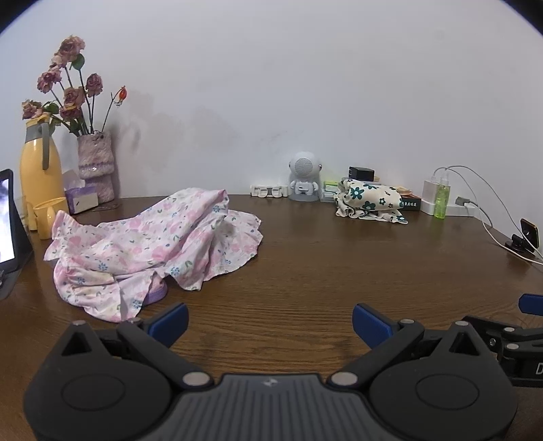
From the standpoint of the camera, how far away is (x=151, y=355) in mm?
68

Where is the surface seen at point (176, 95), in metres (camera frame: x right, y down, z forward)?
(-0.295, -0.467, 0.643)

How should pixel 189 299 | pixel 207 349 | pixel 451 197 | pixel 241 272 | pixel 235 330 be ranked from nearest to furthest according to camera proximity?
pixel 207 349 → pixel 235 330 → pixel 189 299 → pixel 241 272 → pixel 451 197

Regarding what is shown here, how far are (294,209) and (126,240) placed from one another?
38.2 cm

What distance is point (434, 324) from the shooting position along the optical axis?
0.684 ft

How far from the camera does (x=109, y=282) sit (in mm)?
233

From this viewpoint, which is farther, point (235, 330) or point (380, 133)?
point (380, 133)

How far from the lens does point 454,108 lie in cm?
57.4

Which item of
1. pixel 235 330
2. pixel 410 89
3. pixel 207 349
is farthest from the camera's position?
pixel 410 89

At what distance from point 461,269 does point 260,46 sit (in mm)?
752

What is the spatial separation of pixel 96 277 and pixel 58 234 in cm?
14.6

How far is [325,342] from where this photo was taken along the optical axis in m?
0.200

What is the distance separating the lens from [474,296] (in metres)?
0.244

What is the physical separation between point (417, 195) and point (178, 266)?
0.738m

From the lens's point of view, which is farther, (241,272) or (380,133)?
(380,133)

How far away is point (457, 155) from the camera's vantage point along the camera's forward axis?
632mm

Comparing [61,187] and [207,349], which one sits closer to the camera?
[207,349]

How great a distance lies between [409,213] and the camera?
57.8 cm

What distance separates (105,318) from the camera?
0.670ft

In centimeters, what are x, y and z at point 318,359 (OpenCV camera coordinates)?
(3.7, 8.9, 18.3)

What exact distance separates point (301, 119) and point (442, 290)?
58.6 centimetres

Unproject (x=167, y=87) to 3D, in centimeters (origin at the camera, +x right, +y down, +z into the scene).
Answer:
(-32.7, -50.0, 63.3)

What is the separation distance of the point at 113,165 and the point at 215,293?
0.724m
